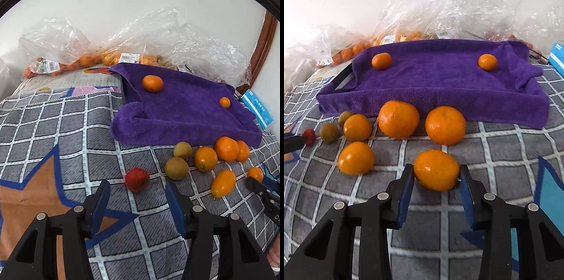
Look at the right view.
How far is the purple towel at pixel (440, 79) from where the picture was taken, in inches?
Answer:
8.7 in from the camera.
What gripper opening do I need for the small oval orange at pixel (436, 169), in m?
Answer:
That'd be about 0.036 m.
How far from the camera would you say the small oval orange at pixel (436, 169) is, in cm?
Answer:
The camera is 10.3 cm from the small oval orange at pixel (436, 169).
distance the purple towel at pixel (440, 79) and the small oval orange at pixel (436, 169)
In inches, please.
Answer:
Best guess: 6.3 in.
